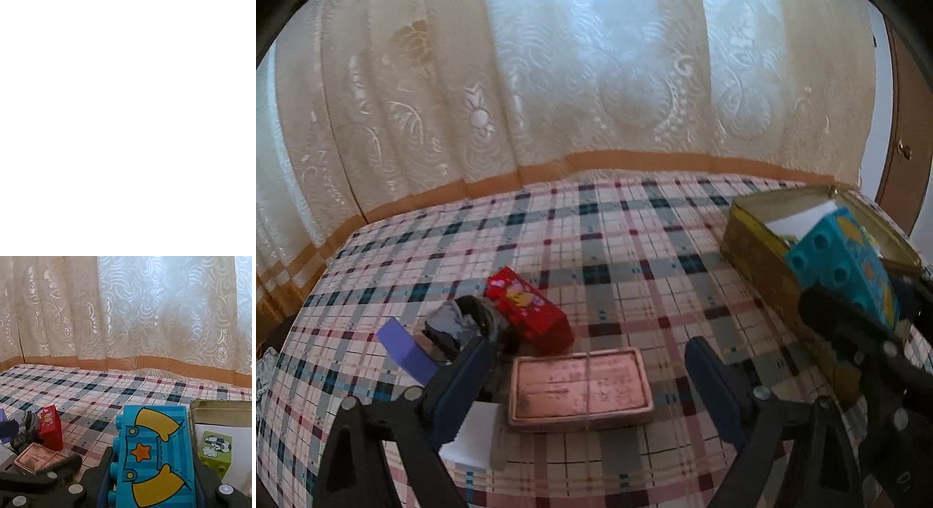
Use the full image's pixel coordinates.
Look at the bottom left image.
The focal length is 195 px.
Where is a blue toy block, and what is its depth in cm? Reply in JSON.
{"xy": [155, 459], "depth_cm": 9.5}
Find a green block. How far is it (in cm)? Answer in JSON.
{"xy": [216, 451], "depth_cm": 17.4}
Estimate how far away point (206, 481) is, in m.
0.084
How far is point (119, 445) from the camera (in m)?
0.104
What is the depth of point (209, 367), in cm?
37.9
